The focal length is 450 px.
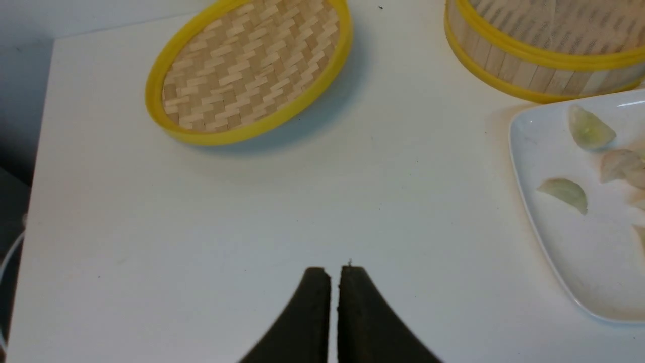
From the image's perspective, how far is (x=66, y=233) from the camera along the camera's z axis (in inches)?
19.88

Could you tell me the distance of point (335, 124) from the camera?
536 mm

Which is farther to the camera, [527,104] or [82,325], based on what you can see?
[527,104]

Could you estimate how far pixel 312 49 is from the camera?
52.4 cm

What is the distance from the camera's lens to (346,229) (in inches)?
18.66

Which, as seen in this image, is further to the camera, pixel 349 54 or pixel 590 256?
pixel 349 54

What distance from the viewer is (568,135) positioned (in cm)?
49.3

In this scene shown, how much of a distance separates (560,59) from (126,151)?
0.491 meters

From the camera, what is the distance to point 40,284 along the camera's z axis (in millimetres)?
480

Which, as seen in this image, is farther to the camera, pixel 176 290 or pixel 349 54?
pixel 349 54

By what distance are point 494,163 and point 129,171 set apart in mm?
414

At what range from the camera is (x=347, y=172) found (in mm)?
505

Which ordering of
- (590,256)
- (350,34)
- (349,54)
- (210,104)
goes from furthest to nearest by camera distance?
(349,54) → (210,104) → (350,34) → (590,256)

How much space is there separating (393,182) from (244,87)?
21.2cm

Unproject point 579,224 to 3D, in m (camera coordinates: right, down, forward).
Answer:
(0.250, 0.036, 0.449)

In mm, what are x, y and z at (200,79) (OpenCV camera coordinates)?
(-155, -134, 569)

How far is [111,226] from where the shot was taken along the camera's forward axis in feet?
1.652

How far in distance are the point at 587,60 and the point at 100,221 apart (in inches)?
21.28

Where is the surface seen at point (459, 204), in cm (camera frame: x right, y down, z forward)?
(14.0, 1.8, 47.5)

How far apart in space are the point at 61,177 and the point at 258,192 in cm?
24.0

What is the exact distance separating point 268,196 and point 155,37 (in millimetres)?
306

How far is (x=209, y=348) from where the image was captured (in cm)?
43.2

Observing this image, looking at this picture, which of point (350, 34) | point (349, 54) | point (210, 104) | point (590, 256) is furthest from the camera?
point (349, 54)
